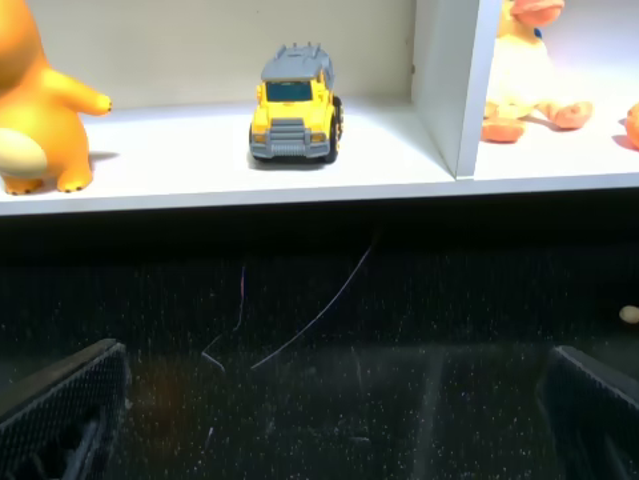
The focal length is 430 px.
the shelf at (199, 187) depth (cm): 30.2
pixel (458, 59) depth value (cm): 28.5
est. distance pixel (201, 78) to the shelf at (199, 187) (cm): 19.2
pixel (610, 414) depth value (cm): 7.8
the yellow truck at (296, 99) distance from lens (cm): 30.9
